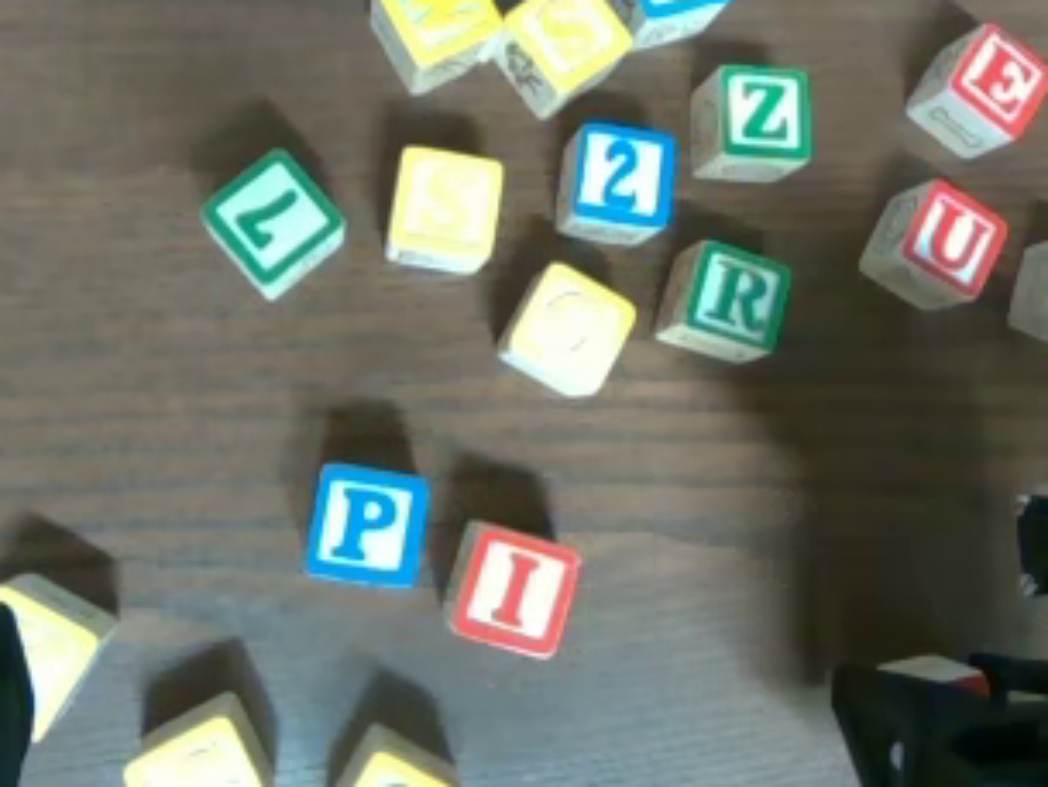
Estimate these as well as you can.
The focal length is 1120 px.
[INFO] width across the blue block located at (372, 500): 30 mm
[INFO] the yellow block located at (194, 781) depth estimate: 291 mm
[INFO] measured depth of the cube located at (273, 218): 317 mm
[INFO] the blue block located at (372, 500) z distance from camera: 311 mm
